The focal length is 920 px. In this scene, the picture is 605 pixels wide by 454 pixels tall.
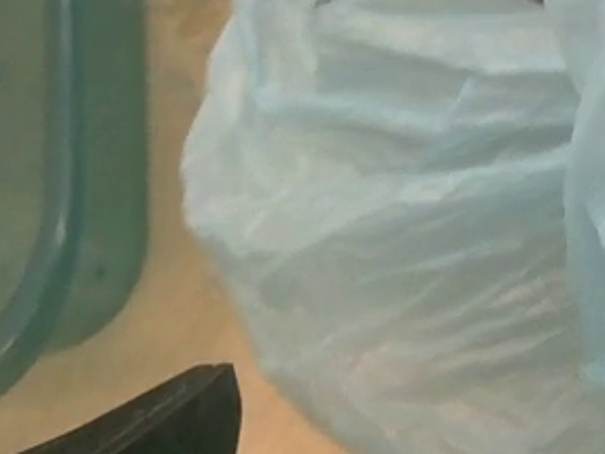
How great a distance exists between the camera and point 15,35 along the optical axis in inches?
20.51

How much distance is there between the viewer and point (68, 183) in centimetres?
36.9

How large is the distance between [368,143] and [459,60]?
3.7cm

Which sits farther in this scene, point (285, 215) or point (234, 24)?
point (234, 24)

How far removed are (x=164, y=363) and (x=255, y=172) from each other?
7.26 inches

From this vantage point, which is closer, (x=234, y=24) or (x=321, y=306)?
(x=321, y=306)

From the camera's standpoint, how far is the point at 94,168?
1.340 feet

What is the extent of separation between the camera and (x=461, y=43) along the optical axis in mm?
231

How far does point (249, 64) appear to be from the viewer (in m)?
0.287

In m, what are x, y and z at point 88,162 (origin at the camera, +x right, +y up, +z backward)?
(-0.085, 0.026, -0.403)

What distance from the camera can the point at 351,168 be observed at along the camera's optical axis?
10.19 inches

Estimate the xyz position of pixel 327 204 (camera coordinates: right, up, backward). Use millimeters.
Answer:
(8, 6, -259)

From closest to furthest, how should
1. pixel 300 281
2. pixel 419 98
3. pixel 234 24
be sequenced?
1. pixel 419 98
2. pixel 300 281
3. pixel 234 24

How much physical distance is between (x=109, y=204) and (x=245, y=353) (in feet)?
0.285

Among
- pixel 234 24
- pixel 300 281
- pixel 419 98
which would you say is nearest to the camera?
pixel 419 98

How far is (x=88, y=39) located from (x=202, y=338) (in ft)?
0.447

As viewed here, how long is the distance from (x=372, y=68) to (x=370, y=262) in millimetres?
53

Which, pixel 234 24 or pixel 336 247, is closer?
pixel 336 247

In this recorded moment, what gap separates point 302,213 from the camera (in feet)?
0.862

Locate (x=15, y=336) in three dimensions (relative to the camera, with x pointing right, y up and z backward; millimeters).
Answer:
(-103, -41, -368)

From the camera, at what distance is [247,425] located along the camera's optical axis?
16.13 inches

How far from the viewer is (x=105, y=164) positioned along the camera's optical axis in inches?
16.44

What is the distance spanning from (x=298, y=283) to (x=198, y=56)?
0.732 ft
